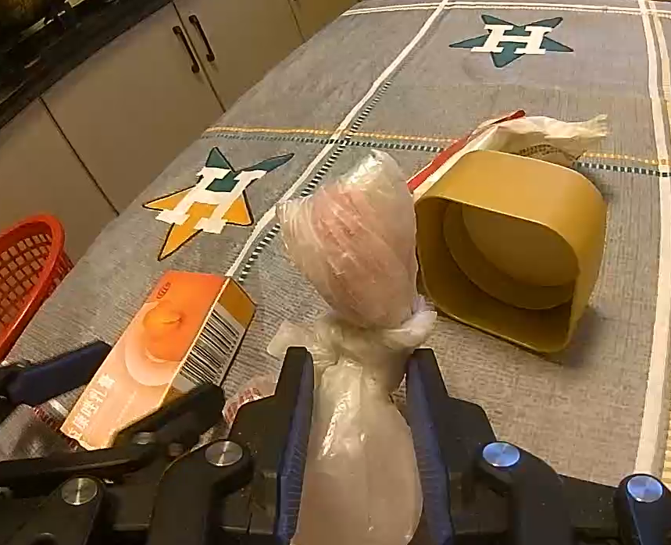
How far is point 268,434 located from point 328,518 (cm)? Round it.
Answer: approximately 4 centimeters
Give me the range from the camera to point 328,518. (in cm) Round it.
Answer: approximately 11 centimeters
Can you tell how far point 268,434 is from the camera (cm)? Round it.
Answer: approximately 9 centimeters
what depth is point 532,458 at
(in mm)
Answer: approximately 77 millimeters
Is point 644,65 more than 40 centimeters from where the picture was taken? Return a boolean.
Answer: false
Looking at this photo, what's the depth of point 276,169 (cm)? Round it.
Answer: approximately 31 centimeters
